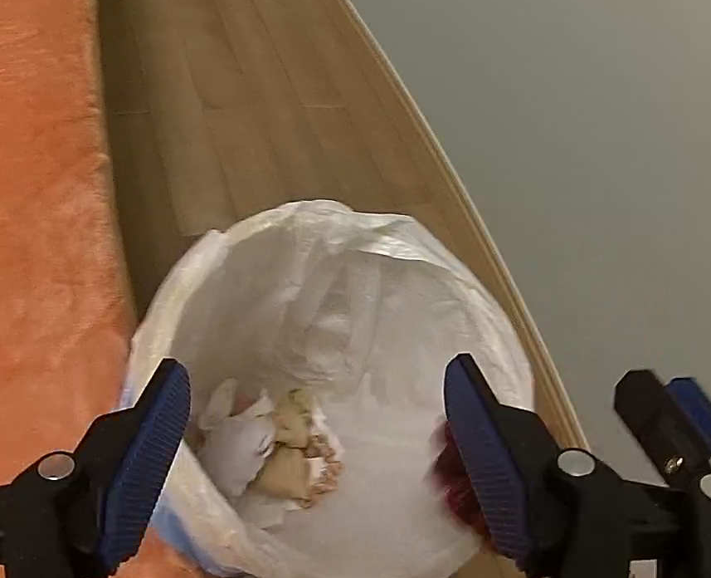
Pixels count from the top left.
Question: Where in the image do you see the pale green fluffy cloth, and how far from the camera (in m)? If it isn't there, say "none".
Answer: none

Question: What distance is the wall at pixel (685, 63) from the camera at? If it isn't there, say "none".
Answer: 0.634 metres.

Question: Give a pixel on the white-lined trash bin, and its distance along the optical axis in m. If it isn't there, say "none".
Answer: (180, 306), 0.268 metres

